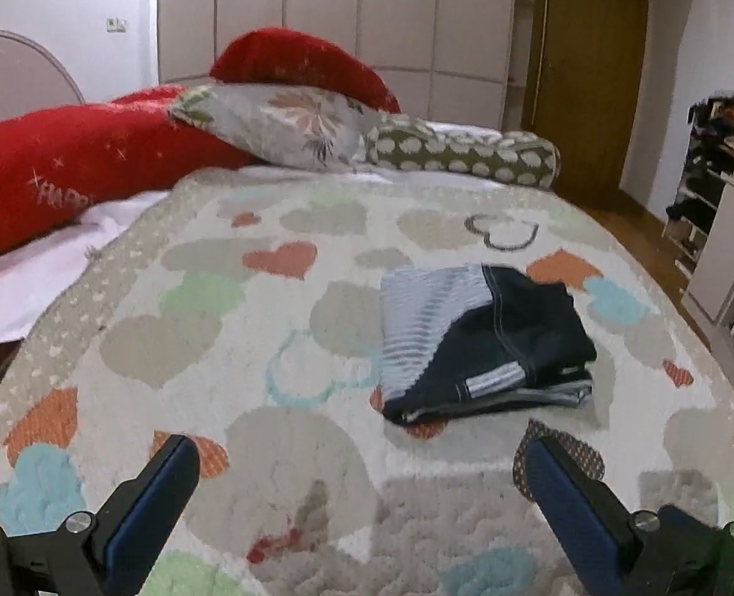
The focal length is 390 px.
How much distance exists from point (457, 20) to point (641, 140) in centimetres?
180.7

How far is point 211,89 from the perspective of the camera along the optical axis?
0.684 metres

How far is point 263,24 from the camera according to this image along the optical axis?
69.91 inches

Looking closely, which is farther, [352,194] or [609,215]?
[609,215]

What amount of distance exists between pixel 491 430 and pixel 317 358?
0.496ft

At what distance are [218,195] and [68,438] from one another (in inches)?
19.53

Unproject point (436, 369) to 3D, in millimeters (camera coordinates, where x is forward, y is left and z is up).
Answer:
(270, -50, -51)

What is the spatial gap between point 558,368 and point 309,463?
190mm

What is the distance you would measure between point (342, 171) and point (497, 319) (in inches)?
22.12

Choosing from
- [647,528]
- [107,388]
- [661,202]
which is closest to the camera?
[647,528]

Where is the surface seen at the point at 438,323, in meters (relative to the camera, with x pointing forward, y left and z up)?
(0.300, -0.056, -0.019)

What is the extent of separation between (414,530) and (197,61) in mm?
2582

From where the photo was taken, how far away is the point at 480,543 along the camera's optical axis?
18.8cm

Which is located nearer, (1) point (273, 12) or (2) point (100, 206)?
(2) point (100, 206)

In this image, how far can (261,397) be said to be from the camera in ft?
0.914

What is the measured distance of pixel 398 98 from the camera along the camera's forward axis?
2.018m

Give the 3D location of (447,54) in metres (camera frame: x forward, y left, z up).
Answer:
(1.833, -0.453, 1.386)

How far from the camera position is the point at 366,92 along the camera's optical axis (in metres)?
0.969

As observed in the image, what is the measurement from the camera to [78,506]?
0.175m

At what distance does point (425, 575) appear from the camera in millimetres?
173

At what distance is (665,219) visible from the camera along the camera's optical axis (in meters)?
2.141

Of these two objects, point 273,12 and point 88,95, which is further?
point 273,12

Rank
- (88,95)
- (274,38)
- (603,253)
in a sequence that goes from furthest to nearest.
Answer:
1. (88,95)
2. (274,38)
3. (603,253)
